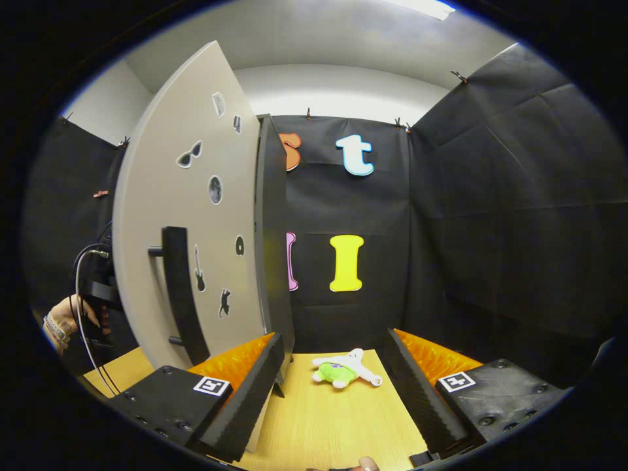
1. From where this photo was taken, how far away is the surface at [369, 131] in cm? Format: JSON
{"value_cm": 104.1}
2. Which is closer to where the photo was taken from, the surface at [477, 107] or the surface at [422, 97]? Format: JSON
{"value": "surface at [477, 107]"}
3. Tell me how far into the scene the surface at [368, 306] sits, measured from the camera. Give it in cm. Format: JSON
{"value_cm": 103.2}
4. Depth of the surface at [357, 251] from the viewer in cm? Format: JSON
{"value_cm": 102.5}
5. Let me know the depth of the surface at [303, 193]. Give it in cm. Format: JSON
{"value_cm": 100.0}
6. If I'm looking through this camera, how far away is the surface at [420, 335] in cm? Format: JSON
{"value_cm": 87.1}
